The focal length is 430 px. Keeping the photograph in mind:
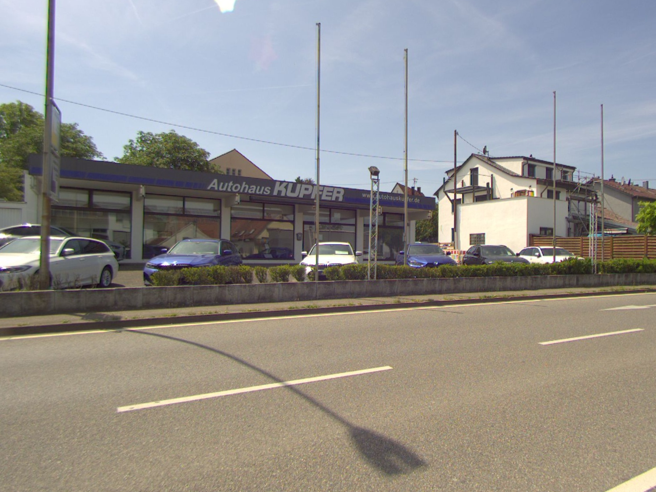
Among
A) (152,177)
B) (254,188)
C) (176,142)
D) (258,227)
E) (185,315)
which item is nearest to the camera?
(185,315)

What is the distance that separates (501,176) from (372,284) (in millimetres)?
30043

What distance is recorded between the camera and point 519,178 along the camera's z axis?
3575 cm

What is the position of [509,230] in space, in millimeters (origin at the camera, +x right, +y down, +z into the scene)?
(13472, -1088, 31361)

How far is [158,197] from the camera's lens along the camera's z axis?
2089 cm

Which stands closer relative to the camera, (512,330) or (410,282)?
(512,330)

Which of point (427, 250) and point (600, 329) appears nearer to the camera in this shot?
point (600, 329)

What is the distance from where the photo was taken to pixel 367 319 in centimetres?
833

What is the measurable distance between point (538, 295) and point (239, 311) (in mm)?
8941

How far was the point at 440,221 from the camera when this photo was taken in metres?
44.2

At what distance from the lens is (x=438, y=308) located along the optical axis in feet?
32.1

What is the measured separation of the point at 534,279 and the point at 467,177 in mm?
28017

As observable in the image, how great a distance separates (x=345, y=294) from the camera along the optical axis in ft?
37.3

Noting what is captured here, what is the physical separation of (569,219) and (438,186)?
42.3 ft

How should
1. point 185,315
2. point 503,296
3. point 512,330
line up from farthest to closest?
point 503,296, point 185,315, point 512,330

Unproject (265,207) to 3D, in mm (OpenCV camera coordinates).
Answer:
(-3342, -2007, 23454)

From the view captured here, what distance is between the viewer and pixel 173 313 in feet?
26.8

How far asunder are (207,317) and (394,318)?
365cm

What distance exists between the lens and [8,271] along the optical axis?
9177 millimetres

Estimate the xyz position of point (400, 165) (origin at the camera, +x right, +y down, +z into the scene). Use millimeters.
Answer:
(2226, -2352, 13049)

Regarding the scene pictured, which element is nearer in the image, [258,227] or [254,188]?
[254,188]

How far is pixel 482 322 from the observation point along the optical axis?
8.11 metres

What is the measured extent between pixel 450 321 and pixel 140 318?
571 cm
